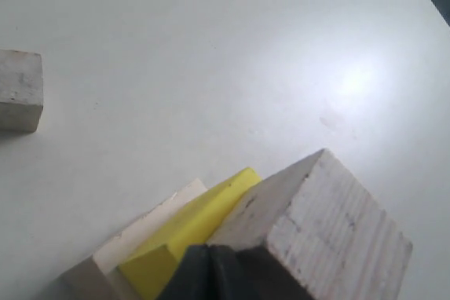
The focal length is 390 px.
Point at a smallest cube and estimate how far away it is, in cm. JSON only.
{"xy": [8, 87], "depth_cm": 24.1}
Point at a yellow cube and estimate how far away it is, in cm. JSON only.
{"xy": [187, 236], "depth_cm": 15.4}
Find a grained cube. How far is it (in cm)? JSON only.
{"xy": [320, 244], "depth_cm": 12.2}
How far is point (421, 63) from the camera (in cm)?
61.3
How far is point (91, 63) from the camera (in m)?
0.322
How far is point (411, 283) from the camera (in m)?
0.423
